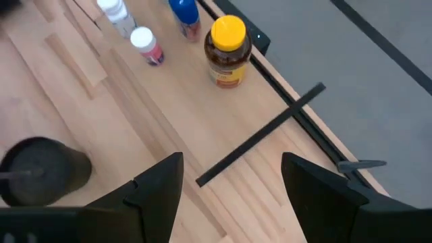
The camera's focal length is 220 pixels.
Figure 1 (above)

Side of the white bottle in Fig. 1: left.
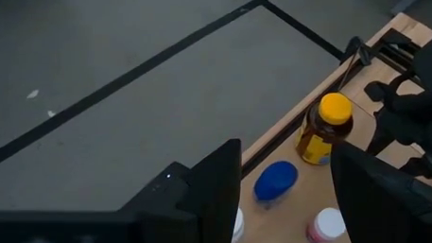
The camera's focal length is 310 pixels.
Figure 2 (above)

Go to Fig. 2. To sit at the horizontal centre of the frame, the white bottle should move left.
